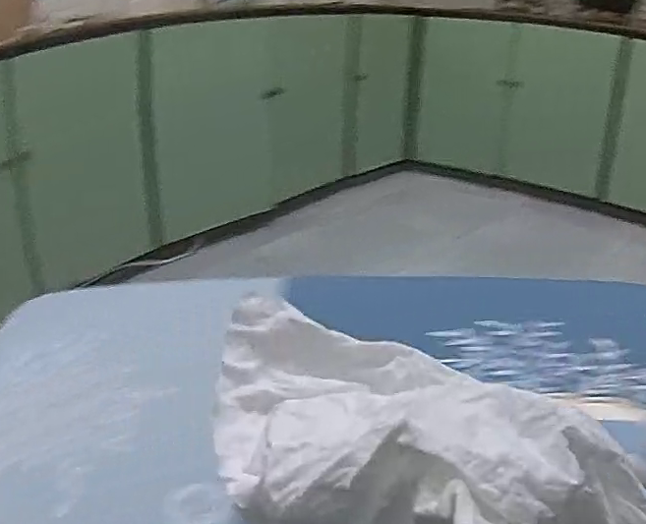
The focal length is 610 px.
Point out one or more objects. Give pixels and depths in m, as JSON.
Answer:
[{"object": "counter run green cabinets", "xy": [271, 127], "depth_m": 2.112}, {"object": "blue counter", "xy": [17, 518], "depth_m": 0.284}, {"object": "crumpled white tissue", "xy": [430, 451], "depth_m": 0.106}]

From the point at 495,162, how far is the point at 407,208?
51.7 centimetres

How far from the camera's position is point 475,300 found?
466mm

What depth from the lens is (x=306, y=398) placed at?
0.135 meters

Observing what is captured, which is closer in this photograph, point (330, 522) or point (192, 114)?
point (330, 522)

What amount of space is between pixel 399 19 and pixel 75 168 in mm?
1497

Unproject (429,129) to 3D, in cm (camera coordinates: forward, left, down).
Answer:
(267.4, -44.9, -60.8)

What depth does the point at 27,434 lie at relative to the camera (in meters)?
0.349

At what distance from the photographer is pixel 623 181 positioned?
6.943 ft

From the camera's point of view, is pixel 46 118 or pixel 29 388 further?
pixel 46 118

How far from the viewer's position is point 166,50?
1.717 metres

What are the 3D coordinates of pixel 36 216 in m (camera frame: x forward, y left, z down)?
(1.551, 0.806, -0.164)

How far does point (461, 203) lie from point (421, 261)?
1.987 feet

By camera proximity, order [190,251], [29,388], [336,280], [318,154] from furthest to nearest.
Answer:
[318,154], [190,251], [336,280], [29,388]

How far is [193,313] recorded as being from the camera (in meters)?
0.470

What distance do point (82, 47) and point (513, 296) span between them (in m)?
1.488

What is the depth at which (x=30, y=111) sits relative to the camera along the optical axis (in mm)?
1460

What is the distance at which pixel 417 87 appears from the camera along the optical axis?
264.7 centimetres
